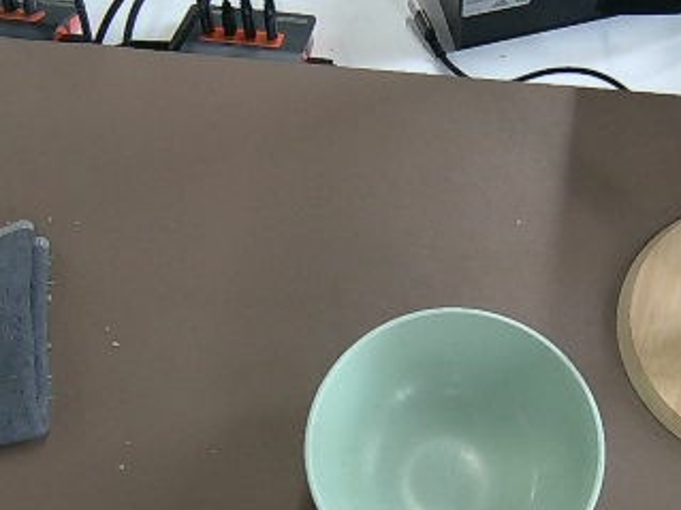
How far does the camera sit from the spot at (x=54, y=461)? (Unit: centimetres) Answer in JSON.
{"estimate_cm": 50.2}
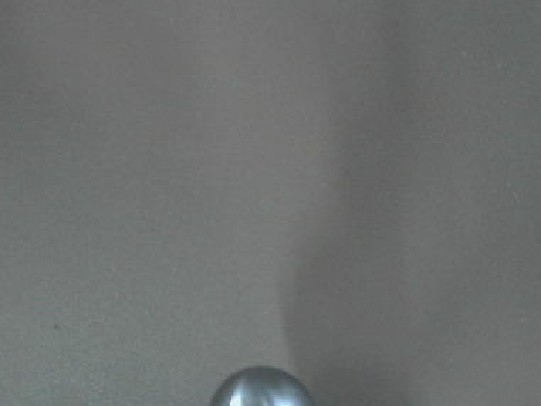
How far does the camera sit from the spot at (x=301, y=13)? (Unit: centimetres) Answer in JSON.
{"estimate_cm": 15.4}
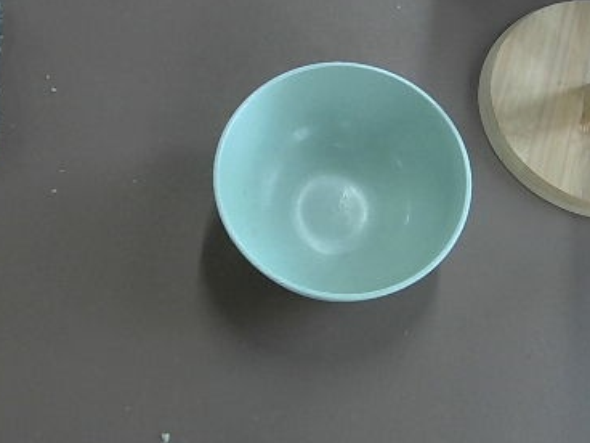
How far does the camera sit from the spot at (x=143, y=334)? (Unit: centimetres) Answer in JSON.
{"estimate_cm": 41.1}
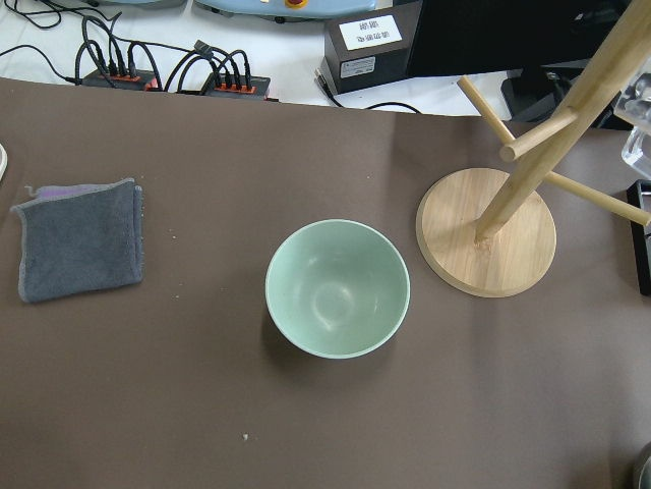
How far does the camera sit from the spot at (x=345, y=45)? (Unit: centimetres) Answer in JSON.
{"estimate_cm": 66.1}
